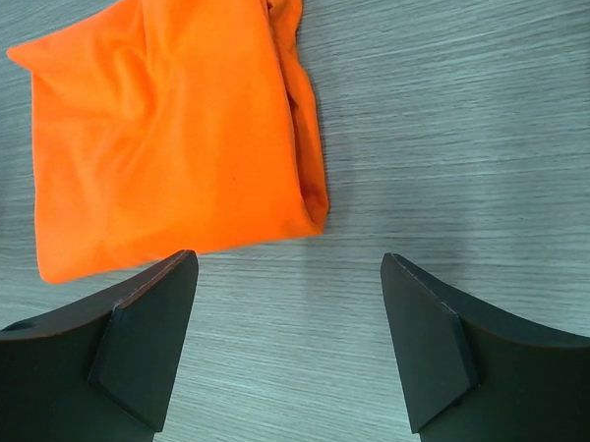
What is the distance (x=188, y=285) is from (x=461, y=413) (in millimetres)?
97

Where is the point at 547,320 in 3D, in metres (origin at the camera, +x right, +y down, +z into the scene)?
(0.117, 0.046, 0.178)

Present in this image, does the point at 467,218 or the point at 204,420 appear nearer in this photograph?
the point at 467,218

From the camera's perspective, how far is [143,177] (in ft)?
0.808

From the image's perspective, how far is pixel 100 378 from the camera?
7.8 cm

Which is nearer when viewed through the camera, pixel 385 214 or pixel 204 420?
pixel 385 214

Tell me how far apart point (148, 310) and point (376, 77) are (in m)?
0.181

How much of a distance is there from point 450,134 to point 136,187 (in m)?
0.191

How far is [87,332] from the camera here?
0.241 ft

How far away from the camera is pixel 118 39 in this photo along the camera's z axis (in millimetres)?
269

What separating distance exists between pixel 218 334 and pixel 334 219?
0.366ft

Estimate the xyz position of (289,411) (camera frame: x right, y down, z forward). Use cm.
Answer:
(-0.3, 11.5, 23.2)

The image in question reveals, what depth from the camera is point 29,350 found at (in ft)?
0.188

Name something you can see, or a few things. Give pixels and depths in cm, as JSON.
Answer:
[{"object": "strongly saturated orange t-shirt", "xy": [164, 130], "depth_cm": 25.1}]

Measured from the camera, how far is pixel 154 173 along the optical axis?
0.242 metres

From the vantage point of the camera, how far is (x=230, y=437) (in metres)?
0.249

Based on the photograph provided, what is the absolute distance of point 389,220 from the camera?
0.212 metres

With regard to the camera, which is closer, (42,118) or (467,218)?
(467,218)
